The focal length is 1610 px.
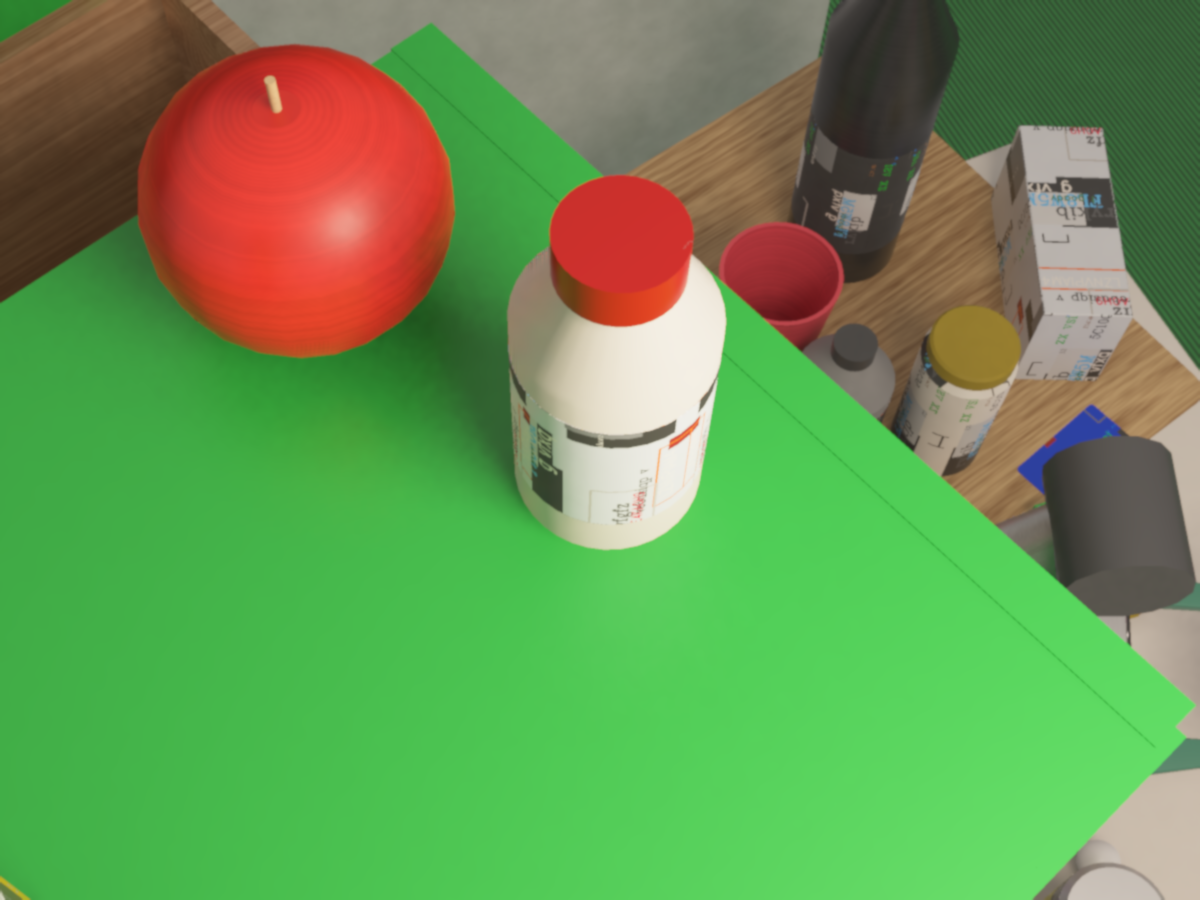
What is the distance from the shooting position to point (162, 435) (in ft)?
1.405

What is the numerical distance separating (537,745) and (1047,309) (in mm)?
845

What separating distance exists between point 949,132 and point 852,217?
1.240 m

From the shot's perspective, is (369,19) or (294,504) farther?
(369,19)

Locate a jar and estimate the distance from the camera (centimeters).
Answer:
[957,387], 107.8 centimeters

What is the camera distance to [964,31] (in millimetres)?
2441

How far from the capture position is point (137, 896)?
372 millimetres

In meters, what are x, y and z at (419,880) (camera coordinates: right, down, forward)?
(-0.042, 0.100, 0.375)

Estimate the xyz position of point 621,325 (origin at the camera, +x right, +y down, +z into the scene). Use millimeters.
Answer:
(5, -26, 339)

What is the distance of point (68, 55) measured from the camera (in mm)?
564

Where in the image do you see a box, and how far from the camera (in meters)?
(1060,252), 1.171 meters

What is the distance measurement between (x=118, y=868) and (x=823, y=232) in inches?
36.40

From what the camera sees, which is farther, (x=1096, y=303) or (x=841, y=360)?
(x=1096, y=303)

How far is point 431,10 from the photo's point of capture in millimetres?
1377

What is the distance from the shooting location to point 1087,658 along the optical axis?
404 millimetres

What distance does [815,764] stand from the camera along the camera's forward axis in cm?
39.0

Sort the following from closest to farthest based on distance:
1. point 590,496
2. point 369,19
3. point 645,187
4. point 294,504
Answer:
point 645,187 → point 590,496 → point 294,504 → point 369,19

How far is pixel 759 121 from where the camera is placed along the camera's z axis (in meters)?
1.338

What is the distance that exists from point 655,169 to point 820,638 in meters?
0.948
